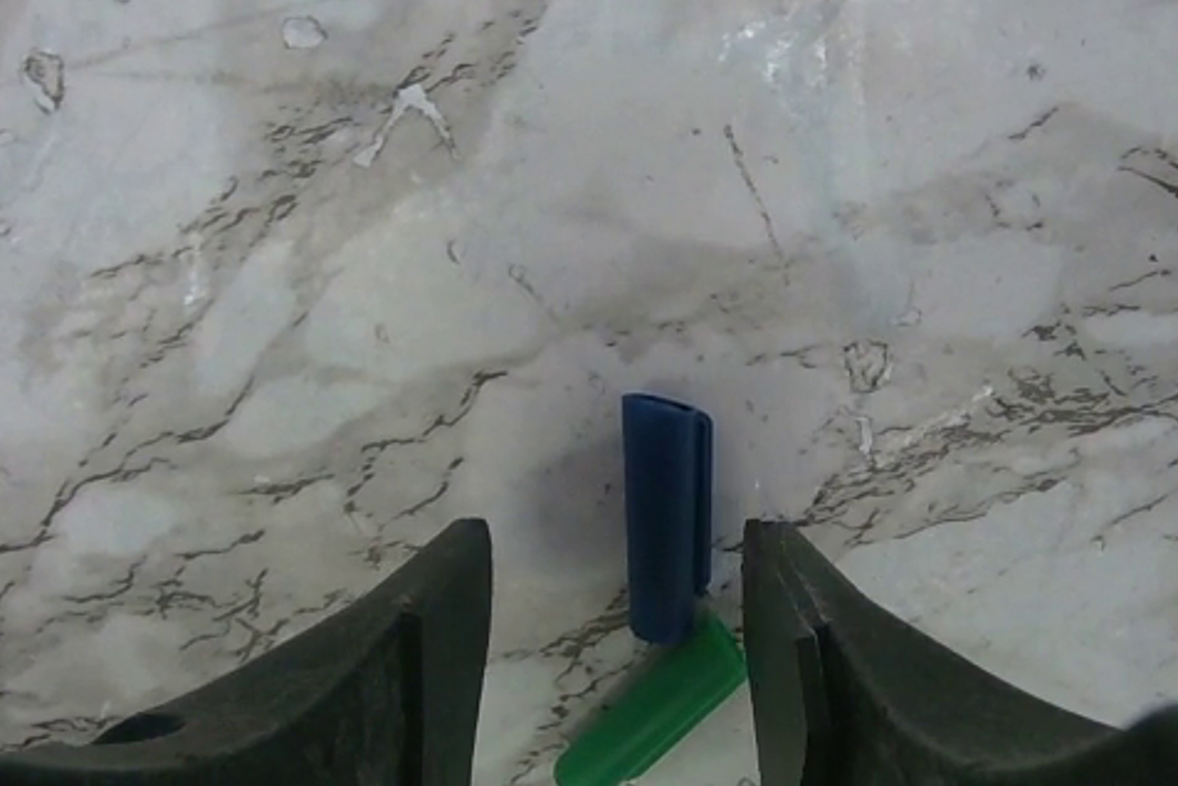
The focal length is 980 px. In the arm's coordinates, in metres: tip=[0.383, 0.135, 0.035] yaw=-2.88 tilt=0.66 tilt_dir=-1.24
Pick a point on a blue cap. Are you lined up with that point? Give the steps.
Blue cap: pixel (665, 433)
Spot straight below the gripper: (623, 512)
Offset right in the picture ~ 0.007 m
Offset up in the picture ~ 0.014 m
Picture right, in the arm's axes = (cos(yaw), sin(yaw)) = (cos(-2.88), sin(-2.88)) = (-0.966, -0.259)
Picture up, in the arm's axes = (-sin(yaw), cos(yaw)) = (0.259, -0.966)
Move = offset right * picture right + offset up * picture up = 0.007 * (-0.966, -0.259) + 0.014 * (0.259, -0.966) = (-0.003, -0.015) m
New position = tip + move = (0.383, 0.135) + (-0.003, -0.015) = (0.380, 0.120) m
Length of the move = sqrt((-0.003)**2 + (-0.015)**2) = 0.015 m
Lined up (within 0.02 m)? 0.015 < 0.02, so yes
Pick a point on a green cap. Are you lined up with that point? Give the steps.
Green cap: pixel (697, 673)
Spot straight below the gripper: (623, 512)
Offset right in the picture ~ 0.012 m
Offset up in the picture ~ -0.028 m
Picture right, in the arm's axes = (cos(yaw), sin(yaw)) = (cos(-2.88), sin(-2.88)) = (-0.966, -0.259)
Picture up, in the arm's axes = (-sin(yaw), cos(yaw)) = (0.259, -0.966)
Move = offset right * picture right + offset up * picture up = 0.012 * (-0.966, -0.259) + (-0.028) * (0.259, -0.966) = (-0.019, 0.024) m
New position = tip + move = (0.383, 0.135) + (-0.019, 0.024) = (0.364, 0.159) m
Length of the move = sqrt((-0.019)**2 + 0.024**2) = 0.031 m
Lined up (within 0.02 m)? 0.031 >= 0.02, so no
